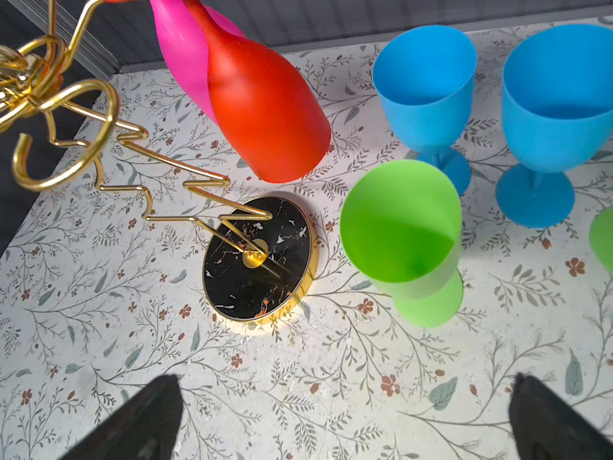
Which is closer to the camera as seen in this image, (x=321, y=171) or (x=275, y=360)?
(x=275, y=360)

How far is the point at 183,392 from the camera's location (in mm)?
434

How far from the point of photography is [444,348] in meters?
0.33

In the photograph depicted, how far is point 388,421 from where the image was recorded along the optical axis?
1.077 ft

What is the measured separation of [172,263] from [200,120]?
9.89 inches

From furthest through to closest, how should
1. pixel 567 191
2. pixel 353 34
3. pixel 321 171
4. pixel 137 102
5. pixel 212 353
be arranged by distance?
pixel 137 102, pixel 353 34, pixel 321 171, pixel 212 353, pixel 567 191

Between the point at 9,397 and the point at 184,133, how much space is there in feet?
1.42

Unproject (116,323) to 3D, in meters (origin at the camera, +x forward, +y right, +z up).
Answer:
(0.518, -0.257, -0.118)

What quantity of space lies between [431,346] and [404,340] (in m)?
0.03

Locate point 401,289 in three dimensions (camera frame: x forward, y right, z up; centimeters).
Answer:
(21.7, 6.2, -3.5)

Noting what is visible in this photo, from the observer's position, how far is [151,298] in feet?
1.67

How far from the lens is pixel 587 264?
0.30m

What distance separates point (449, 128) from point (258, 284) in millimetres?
271

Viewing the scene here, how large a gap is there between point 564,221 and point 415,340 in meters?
0.19

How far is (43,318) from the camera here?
0.58m

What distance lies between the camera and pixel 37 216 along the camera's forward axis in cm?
70.4

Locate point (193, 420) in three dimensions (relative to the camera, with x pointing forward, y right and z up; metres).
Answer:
(0.415, -0.122, -0.196)

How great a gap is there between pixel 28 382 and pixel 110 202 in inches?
10.38

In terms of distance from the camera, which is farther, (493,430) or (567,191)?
(567,191)

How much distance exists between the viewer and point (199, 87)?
0.32m

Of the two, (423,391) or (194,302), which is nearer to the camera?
(423,391)

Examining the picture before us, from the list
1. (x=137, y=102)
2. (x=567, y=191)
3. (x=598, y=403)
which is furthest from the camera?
(x=137, y=102)

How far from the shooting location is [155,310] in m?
0.50
